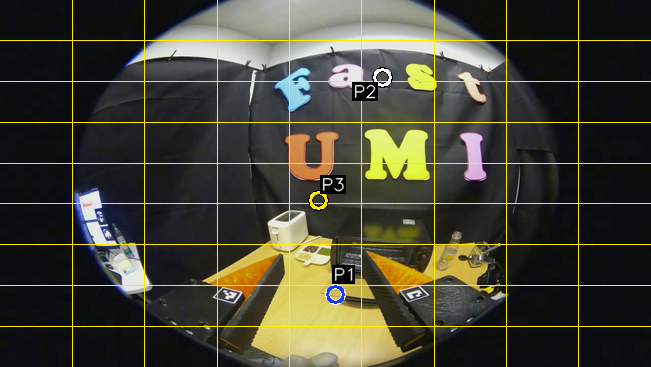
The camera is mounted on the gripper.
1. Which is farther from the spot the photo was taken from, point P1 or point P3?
Point P3
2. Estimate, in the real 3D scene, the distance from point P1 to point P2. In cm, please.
~114.3 cm
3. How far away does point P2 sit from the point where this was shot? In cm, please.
~67.3 cm
